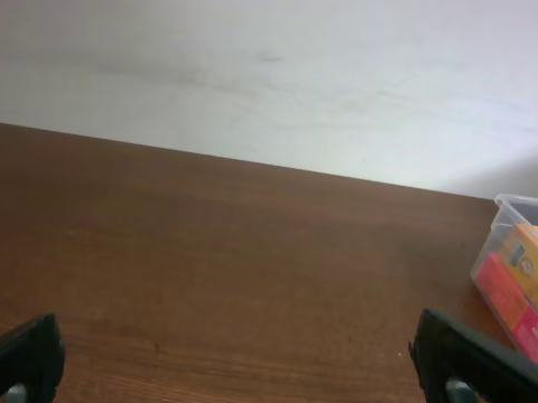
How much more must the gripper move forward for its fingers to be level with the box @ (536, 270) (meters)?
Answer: 0.194 m or so.
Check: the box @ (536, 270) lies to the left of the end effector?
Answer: no
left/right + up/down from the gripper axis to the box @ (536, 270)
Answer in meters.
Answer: Shift 0.265 m right and 0.125 m down.
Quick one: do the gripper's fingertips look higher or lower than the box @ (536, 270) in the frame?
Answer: The gripper's fingertips are lower in the frame.
